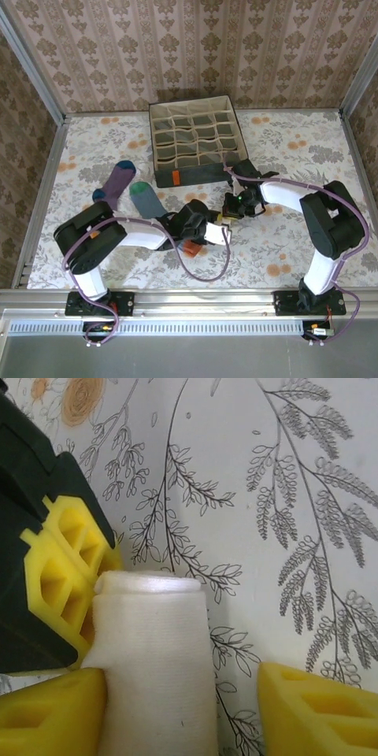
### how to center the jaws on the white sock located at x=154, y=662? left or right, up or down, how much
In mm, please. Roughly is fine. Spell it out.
Left: seven millimetres and up: seven millimetres

